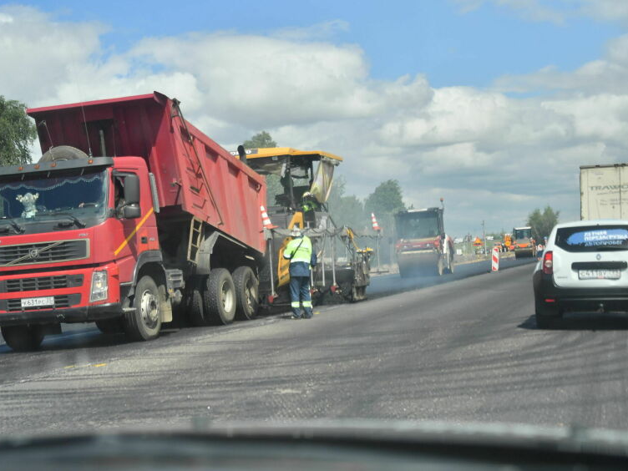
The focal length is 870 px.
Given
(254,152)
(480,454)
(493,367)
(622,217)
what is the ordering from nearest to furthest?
1. (480,454)
2. (493,367)
3. (254,152)
4. (622,217)

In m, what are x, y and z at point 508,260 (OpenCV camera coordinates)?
(14.31, 1.82, 63.87)

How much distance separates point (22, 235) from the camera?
1147 centimetres

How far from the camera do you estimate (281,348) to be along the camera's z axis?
10.6 m

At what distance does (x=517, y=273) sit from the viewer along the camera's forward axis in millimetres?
32651

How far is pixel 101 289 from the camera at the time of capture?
11404 millimetres

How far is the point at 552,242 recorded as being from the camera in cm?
1192

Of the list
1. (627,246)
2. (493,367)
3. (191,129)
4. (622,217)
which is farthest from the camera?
(622,217)

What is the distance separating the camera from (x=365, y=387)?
7.38m

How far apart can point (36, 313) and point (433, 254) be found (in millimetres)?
25291

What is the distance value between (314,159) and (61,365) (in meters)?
9.67

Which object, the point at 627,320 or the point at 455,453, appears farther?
the point at 627,320

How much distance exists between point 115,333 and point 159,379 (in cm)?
617

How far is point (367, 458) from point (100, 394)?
625cm

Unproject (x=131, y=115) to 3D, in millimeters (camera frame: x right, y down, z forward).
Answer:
(-2709, -1779, 12888)

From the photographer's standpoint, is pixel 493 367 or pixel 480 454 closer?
pixel 480 454

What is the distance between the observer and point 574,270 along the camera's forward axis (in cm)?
1157

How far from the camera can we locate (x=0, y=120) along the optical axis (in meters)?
36.4

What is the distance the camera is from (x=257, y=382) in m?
7.94

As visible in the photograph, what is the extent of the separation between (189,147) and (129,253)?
7.33 ft

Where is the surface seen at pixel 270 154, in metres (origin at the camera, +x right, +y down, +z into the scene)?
(-0.91, -1.71, 18.40)

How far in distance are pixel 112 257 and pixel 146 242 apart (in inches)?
43.0

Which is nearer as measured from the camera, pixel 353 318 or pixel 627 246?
pixel 627 246
